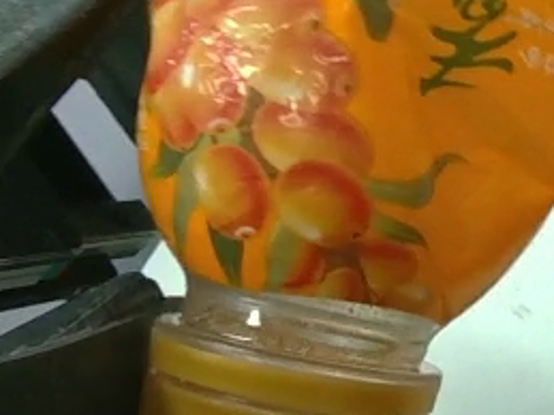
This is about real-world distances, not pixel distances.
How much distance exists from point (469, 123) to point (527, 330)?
347 millimetres

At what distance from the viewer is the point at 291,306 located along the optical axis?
107 mm

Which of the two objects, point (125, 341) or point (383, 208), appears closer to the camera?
point (383, 208)

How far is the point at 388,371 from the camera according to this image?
10.8cm

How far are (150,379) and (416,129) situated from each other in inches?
1.72

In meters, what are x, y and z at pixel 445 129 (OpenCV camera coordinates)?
(0.020, -0.009, 0.107)

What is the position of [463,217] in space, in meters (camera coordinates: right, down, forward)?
(0.022, 0.001, 0.109)

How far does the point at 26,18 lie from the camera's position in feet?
0.406

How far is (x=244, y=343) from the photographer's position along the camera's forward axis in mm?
108

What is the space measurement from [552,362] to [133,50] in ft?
0.948

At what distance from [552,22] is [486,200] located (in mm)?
24

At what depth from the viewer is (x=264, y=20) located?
0.346 feet

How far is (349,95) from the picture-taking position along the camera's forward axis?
103 mm

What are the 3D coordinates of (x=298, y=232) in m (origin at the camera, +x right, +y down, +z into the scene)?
(0.003, 0.003, 0.105)

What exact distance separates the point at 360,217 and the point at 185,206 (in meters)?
0.021

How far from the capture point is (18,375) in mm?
104

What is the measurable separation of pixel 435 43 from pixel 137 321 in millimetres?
57

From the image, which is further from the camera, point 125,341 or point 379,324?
point 125,341

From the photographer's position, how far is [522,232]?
0.115m

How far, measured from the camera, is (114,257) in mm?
197
